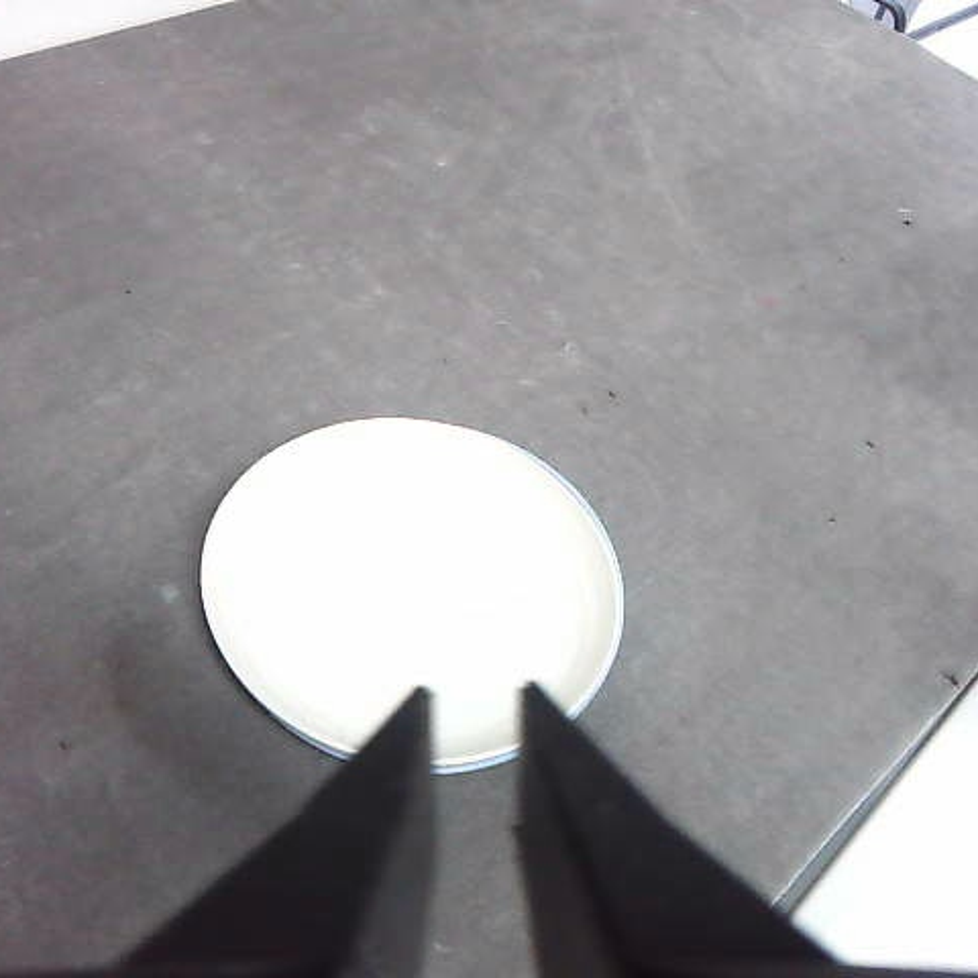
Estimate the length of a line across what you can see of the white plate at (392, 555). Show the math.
Actual span ≈ 21.4 cm
Opposite edges: (201, 562), (623, 622)
Apparent span = √((623 - 201)² + (622 - 562)²) = 426 px
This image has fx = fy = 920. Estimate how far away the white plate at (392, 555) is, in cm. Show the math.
Distance = focal length · actual span / apparent span = 920 · 21.4 / 426 = 46.2 cm
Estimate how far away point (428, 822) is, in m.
0.111
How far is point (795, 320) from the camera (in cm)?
65.1
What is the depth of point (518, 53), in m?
0.826
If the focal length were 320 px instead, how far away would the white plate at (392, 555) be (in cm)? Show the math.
Distance = focal length · actual span / apparent span = 320 · 21.4 / 426 = 16.1 cm
